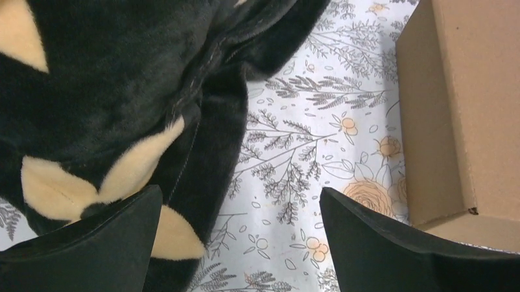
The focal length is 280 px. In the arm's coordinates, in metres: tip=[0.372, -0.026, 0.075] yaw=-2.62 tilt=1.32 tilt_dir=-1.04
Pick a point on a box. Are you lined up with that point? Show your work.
Box: pixel (458, 45)
Spot straight below the gripper: (246, 221)
Gap right in the picture ≈ 0.150 m
Gap up in the picture ≈ 0.107 m
Picture right, in the arm's axes = (cos(yaw), sin(yaw)) = (cos(-2.62), sin(-2.62)) = (-0.867, -0.498)
Picture up, in the arm's axes = (-sin(yaw), cos(yaw)) = (0.498, -0.867)
Move = gap right × picture right + gap up × picture up = 0.150 × (-0.867, -0.498) + 0.107 × (0.498, -0.867) = (-0.077, -0.167) m
Goal = tip + move = (0.372, -0.026) + (-0.077, -0.167) = (0.295, -0.193) m
Distance to move = √((-0.077)² + (-0.167)²) = 0.184 m
Lined up (within 0.02 m)? 0.184 ≥ 0.02, so no
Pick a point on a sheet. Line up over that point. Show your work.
Sheet: pixel (322, 142)
Spot straight below the gripper: (246, 221)
Gap right in the picture ≈ 0.064 m
Gap up in the picture ≈ 0.066 m
Picture right, in the arm's axes = (cos(yaw), sin(yaw)) = (cos(-2.62), sin(-2.62)) = (-0.867, -0.498)
Picture up, in the arm's axes = (-sin(yaw), cos(yaw)) = (0.498, -0.867)
Move = gap right × picture right + gap up × picture up = 0.064 × (-0.867, -0.498) + 0.066 × (0.498, -0.867) = (-0.023, -0.089) m
Goal = tip + move = (0.372, -0.026) + (-0.023, -0.089) = (0.349, -0.115) m
Distance to move = √((-0.023)² + (-0.089)²) = 0.092 m
Already lined up (within 0.02 m)? 0.092 ≥ 0.02, so no
